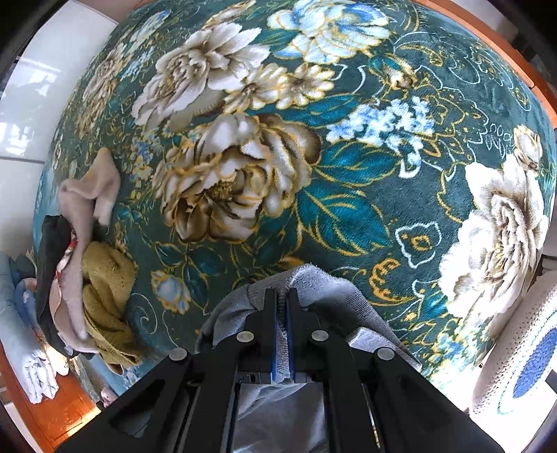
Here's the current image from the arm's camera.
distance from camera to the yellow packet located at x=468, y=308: not in frame
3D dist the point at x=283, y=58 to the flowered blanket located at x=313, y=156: 16.3cm
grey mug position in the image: can't see any grey mug
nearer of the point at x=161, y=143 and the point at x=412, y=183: the point at x=412, y=183
